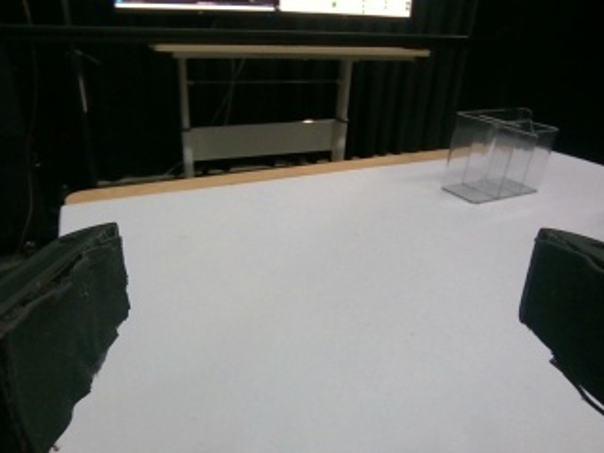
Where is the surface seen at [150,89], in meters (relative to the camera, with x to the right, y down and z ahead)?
(-0.780, -0.702, 2.070)

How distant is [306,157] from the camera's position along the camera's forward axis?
2.566m

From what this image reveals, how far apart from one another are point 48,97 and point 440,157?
1509 mm

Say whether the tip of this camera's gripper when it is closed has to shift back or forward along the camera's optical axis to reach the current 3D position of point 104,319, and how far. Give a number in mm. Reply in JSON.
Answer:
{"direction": "back", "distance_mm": 35}

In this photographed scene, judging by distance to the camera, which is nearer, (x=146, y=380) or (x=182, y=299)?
(x=146, y=380)

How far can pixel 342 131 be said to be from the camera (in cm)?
199.6

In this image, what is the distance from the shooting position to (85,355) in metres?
0.072

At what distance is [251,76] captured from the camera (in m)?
2.152

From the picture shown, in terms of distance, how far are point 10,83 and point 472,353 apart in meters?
1.511

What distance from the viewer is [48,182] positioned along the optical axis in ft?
5.418

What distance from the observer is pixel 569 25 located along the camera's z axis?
4.591ft

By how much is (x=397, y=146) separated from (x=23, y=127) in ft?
7.232

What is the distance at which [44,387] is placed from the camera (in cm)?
6.1

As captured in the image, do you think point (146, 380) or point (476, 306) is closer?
point (146, 380)

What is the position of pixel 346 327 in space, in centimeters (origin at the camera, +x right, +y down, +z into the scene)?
(3.1, 7.1, 29.1)

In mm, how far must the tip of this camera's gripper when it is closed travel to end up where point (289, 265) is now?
248

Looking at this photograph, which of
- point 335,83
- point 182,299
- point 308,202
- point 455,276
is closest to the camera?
point 182,299

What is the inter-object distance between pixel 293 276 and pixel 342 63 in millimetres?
1741

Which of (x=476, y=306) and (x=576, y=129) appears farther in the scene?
(x=576, y=129)

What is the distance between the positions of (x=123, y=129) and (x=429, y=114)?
195.0 cm

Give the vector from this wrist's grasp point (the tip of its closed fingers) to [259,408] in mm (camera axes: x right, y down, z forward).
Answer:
(-28, 93, 111)

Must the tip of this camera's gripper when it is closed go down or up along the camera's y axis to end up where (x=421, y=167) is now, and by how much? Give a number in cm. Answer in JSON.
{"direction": "up", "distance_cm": 9.9}

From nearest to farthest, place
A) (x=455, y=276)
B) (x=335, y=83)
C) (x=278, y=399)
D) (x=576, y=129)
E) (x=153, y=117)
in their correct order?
(x=278, y=399)
(x=455, y=276)
(x=576, y=129)
(x=153, y=117)
(x=335, y=83)

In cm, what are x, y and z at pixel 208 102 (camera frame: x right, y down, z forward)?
(-48.8, -64.5, 212.2)

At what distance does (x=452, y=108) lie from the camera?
110.06 inches

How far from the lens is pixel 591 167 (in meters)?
0.691
